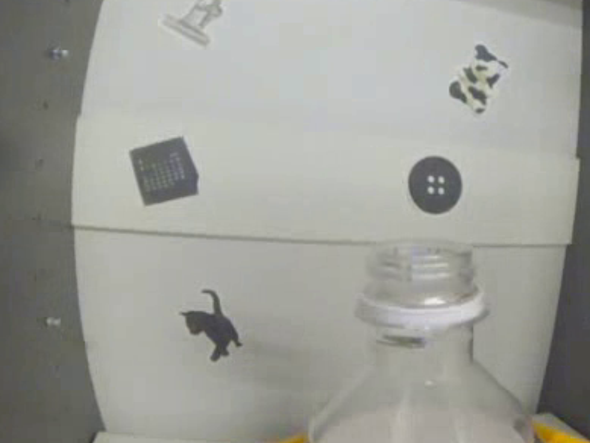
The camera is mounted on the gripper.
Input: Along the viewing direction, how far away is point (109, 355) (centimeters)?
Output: ~31 cm.
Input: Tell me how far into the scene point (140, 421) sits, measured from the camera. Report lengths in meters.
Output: ~0.32 m.
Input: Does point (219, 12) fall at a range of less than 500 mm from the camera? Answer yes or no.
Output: Yes.
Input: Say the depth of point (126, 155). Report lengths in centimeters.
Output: ~30 cm.
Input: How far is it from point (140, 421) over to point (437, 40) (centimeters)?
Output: ~38 cm.
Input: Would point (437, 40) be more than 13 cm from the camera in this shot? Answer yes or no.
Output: Yes.
